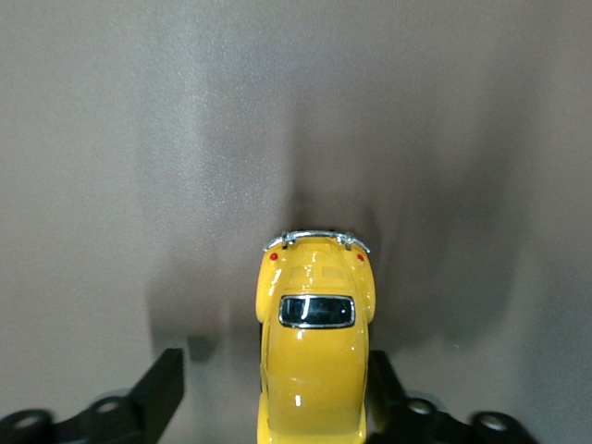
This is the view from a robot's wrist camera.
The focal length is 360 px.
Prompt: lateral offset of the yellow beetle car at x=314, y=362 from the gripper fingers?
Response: Right by 1.6 cm.

